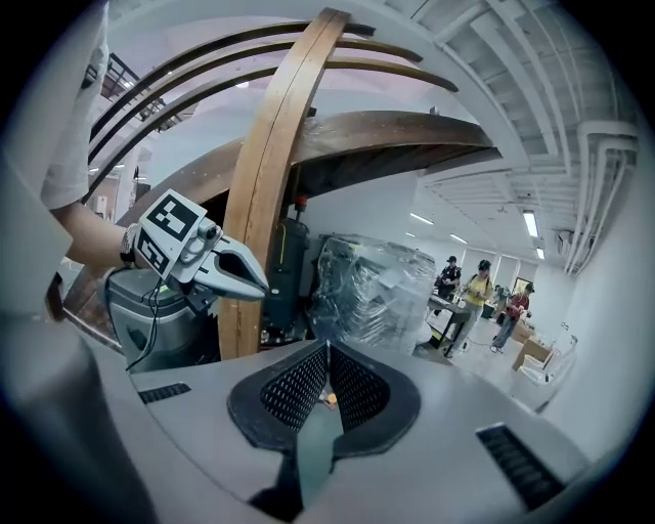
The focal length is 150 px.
* **depth at the spot at pixel [329, 332]:** 915 mm
* **the spot at pixel [358, 226] depth:** 1967 mm
* **3D dist the spot at pixel [219, 284] to the spot at pixel [191, 270]:** 41 mm
* **z offset the spot at pixel [348, 189] from the spot at pixel [219, 284]:** 1636 mm
* **more remote of the spot at pixel [270, 168] and the spot at pixel [189, 308]:** the spot at pixel [189, 308]
* **the spot at pixel [191, 270] depth from viewpoint:** 163 mm
